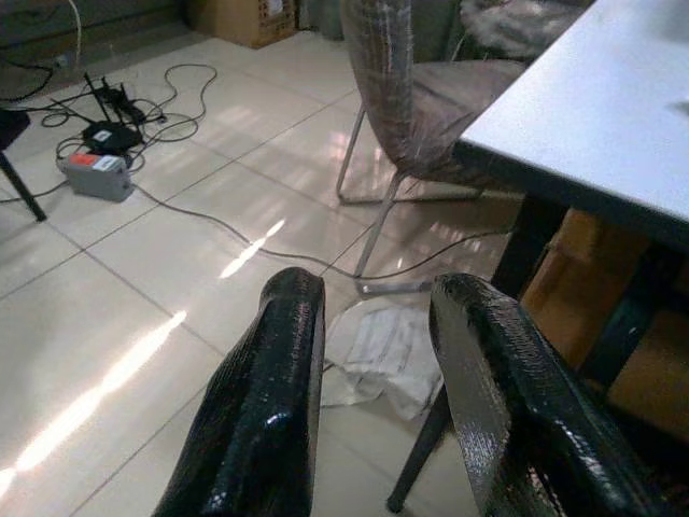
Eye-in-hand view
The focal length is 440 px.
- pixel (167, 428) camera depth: 0.838 m.
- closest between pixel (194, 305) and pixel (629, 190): Pixel (629, 190).
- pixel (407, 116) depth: 0.745 m.
